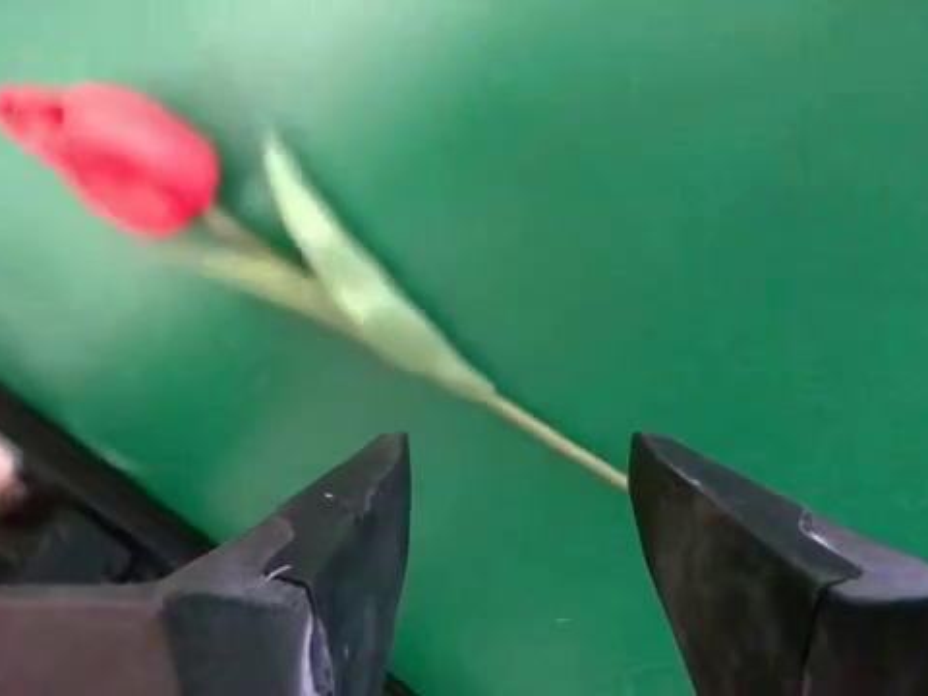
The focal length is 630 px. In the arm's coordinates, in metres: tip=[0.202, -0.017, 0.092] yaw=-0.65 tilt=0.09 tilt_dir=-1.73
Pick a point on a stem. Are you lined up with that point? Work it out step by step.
Stem: pixel (557, 443)
Going straight down, the gripper lands at: (481, 281)
Gap right in the picture ~ 0.028 m
Gap up in the picture ~ -0.063 m
Picture right, in the arm's axes = (cos(yaw), sin(yaw)) = (cos(-0.65), sin(-0.65)) = (0.796, -0.605)
Picture up, in the arm's axes = (-sin(yaw), cos(yaw)) = (0.605, 0.796)
Move = gap right * picture right + gap up * picture up = 0.028 * (0.796, -0.605) + (-0.063) * (0.605, 0.796) = (-0.016, -0.067) m
Goal = tip + move = (0.202, -0.017) + (-0.016, -0.067) = (0.186, -0.084) m
Length of the move = sqrt((-0.016)**2 + (-0.067)**2) = 0.069 m
Lined up (within 0.02 m)? 0.069 >= 0.02, so no
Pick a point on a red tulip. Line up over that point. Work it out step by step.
Red tulip: pixel (109, 157)
Going straight down, the gripper lands at: (481, 281)
Gap right in the picture ~ -0.095 m
Gap up in the picture ~ 0.043 m
Picture right, in the arm's axes = (cos(yaw), sin(yaw)) = (cos(-0.65), sin(-0.65)) = (0.796, -0.605)
Picture up, in the arm's axes = (-sin(yaw), cos(yaw)) = (0.605, 0.796)
Move = gap right * picture right + gap up * picture up = -0.095 * (0.796, -0.605) + 0.043 * (0.605, 0.796) = (-0.050, 0.092) m
Goal = tip + move = (0.202, -0.017) + (-0.050, 0.092) = (0.152, 0.075) m
Length of the move = sqrt((-0.050)**2 + 0.092**2) = 0.105 m
Already lined up (within 0.02 m)? 0.105 >= 0.02, so no
